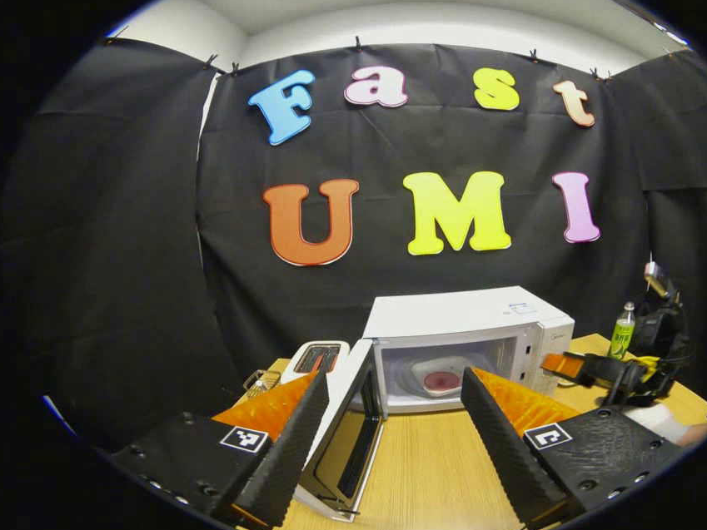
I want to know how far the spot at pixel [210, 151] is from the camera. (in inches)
Maybe 30.7in.

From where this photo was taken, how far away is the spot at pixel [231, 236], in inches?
About 31.9in from the camera.

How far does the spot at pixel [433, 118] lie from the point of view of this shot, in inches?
Maybe 29.1in.

